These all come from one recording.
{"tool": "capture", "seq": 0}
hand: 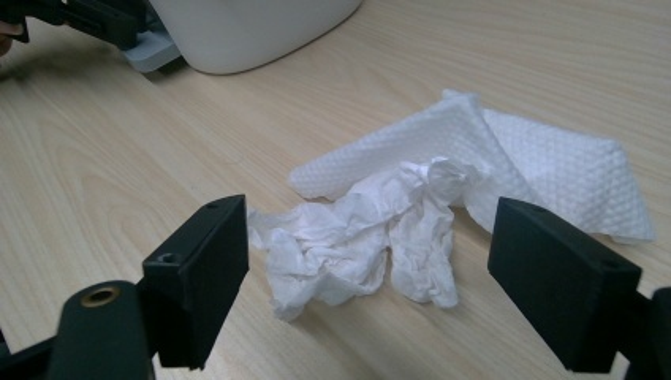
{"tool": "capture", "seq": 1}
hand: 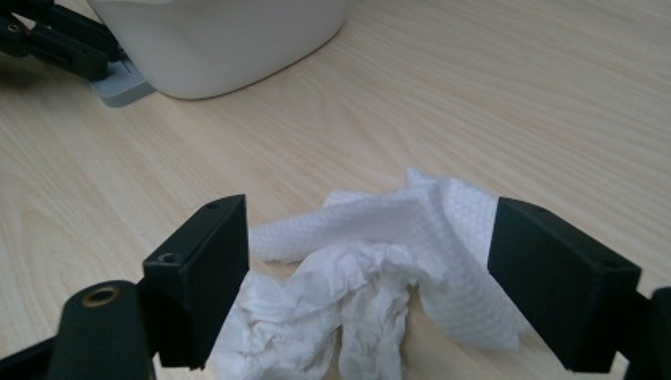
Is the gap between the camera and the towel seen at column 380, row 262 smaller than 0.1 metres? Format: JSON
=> {"answer": false}
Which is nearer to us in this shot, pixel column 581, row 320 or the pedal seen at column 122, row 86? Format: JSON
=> {"answer": "pixel column 581, row 320"}
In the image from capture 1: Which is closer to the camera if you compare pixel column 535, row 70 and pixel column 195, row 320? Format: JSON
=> {"answer": "pixel column 195, row 320"}
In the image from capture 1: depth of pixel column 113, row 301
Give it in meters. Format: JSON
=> {"answer_m": 0.059}
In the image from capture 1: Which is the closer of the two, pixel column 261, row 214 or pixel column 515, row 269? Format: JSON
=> {"answer": "pixel column 515, row 269"}
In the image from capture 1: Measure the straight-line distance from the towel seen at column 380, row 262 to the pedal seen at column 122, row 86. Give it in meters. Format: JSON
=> {"answer_m": 0.223}
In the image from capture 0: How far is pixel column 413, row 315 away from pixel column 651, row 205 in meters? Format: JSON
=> {"answer_m": 0.129}
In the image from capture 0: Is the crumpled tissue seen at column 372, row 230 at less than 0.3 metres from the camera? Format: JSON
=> {"answer": true}
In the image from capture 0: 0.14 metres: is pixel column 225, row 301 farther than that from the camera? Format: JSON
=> {"answer": false}
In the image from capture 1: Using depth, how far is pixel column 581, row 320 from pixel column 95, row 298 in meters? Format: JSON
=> {"answer_m": 0.092}
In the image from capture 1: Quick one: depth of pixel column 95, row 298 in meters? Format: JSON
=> {"answer_m": 0.061}
